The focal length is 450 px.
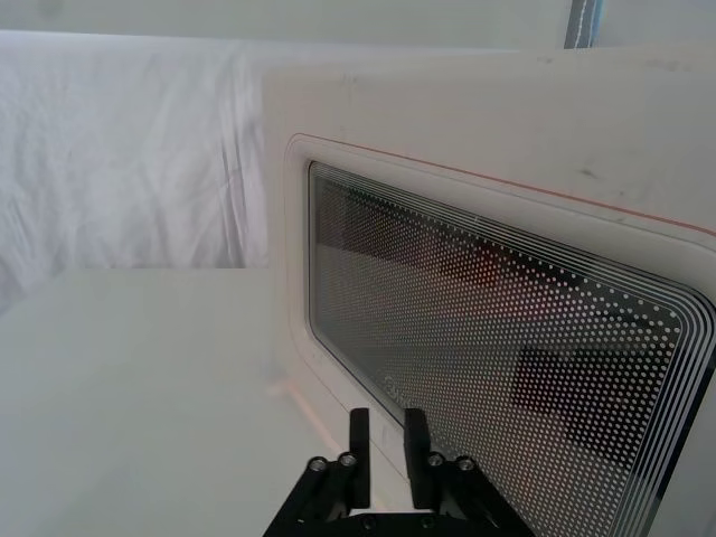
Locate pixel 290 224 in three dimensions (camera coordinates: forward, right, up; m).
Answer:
(0.311, -0.049, 0.032)

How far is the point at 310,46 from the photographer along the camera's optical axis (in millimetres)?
600

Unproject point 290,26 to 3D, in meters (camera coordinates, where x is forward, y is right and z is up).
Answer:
(0.816, -0.131, 0.452)

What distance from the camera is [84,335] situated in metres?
0.45

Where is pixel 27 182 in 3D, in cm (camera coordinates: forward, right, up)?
(63.0, -47.8, 12.5)

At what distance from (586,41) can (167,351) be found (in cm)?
92.7

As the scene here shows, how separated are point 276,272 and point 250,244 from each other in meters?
0.36

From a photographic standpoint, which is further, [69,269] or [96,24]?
[96,24]

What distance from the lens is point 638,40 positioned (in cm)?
88.0

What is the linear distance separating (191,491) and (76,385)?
6.72 inches

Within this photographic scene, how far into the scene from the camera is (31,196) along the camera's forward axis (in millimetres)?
636

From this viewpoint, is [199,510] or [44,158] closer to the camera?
[199,510]

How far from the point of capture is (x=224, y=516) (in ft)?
0.90

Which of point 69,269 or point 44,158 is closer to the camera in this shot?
point 44,158

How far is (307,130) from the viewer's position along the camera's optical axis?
26.5 centimetres

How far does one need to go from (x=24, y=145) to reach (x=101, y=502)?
21.77 inches

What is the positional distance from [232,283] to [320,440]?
0.965 ft

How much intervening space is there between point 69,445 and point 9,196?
0.49 metres

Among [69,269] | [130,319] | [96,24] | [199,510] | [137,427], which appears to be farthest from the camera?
[96,24]

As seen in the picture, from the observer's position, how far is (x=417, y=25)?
2.737 feet

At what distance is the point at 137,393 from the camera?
37.5cm

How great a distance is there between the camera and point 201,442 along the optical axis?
1.074ft

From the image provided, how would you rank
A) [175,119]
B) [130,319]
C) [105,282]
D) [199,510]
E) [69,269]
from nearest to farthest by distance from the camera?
[199,510] < [130,319] < [105,282] < [175,119] < [69,269]
